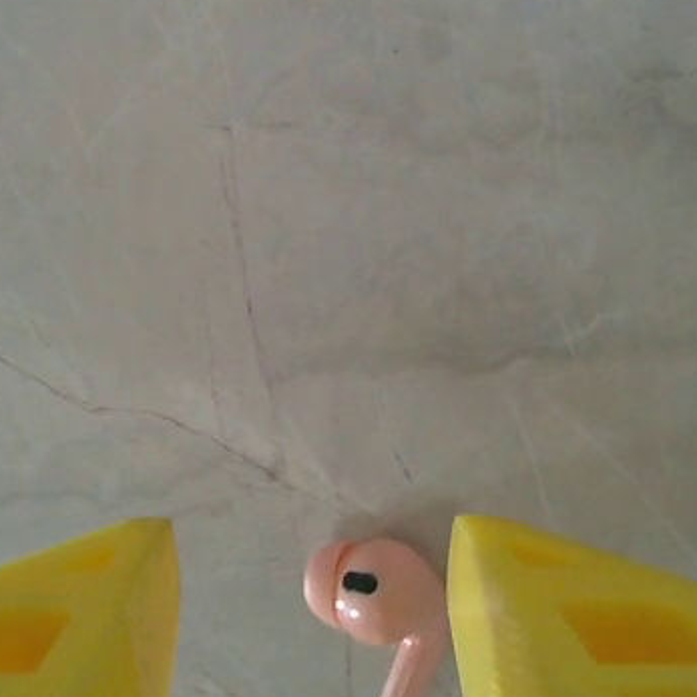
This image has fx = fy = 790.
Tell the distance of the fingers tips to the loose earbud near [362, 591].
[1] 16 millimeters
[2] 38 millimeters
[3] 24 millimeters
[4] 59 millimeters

[2] 38 millimeters

